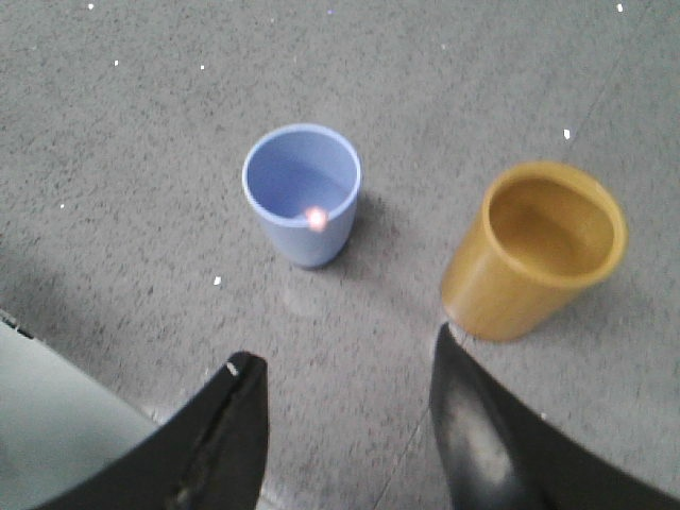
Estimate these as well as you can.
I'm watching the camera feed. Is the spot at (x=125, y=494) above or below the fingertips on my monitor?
Below.

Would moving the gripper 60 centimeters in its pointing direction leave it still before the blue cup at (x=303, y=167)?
No.

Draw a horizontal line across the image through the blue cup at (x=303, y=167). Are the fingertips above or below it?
Below.

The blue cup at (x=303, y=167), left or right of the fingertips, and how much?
Left 3.0 centimeters.

